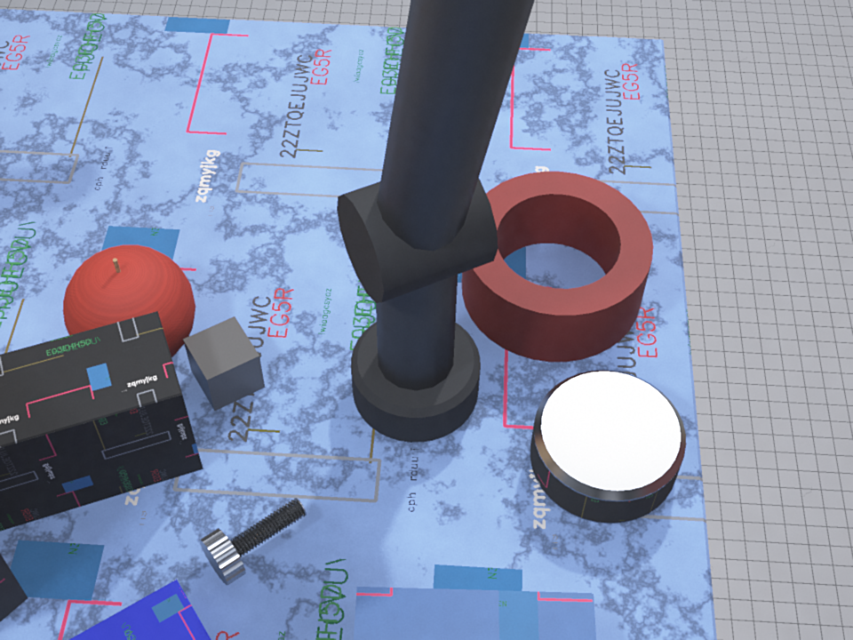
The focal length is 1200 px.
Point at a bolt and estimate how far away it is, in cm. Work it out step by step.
Pixel: (246, 540)
Endpoints: (211, 563), (302, 505)
Size in the image = √((302 − 211)² + (563 − 505)²) = 108 px
True size ≈ 5.8 cm
Depth = focal length × true size ÷ size in the image = 1200 × 5.8 ÷ 108 = 64.4 cm
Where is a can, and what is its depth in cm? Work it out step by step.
Pixel: (607, 446)
Endpoints: (533, 428), (680, 465)
Size in the image = √((680 − 533)² + (465 − 428)²) = 152 px
True size ≈ 8.3 cm
Depth = focal length × true size ÷ size in the image = 1200 × 8.3 ÷ 152 = 65.5 cm
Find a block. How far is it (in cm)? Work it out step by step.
Pixel: (224, 363)
Endpoints: (208, 328), (241, 398)
Size in the image = √((241 − 208)² + (398 − 328)²) = 77 px
True size ≈ 4.6 cm
Depth = focal length × true size ÷ size in the image = 1200 × 4.6 ÷ 77 = 71.7 cm
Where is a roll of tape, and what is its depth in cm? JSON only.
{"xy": [554, 311], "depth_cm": 70.0}
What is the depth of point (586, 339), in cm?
72.1
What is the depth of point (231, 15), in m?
1.962
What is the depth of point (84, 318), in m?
0.681
